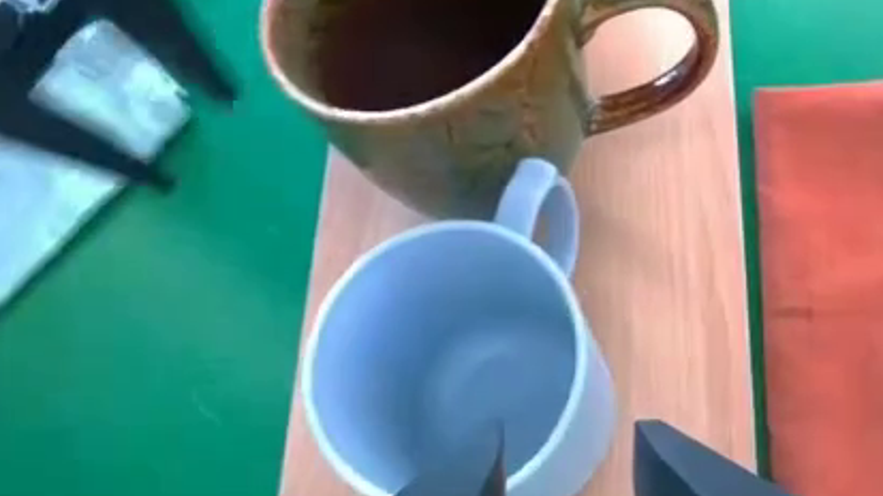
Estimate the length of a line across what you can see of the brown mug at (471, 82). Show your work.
Physical size ≈ 14.8 cm
Edges: (279, 82), (700, 82)
Size in the image = 700 − 279 = 421 px
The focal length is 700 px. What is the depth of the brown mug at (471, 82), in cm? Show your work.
Distance = focal length × physical size / size in the image = 700 × 14.8 / 421 = 24.6 cm
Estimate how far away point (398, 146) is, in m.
0.214
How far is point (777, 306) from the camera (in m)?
0.304
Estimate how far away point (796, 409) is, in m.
0.290
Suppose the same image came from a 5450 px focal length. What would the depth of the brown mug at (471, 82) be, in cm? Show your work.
Distance = focal length × physical size / size in the image = 5450 × 14.8 / 421 = 191.6 cm
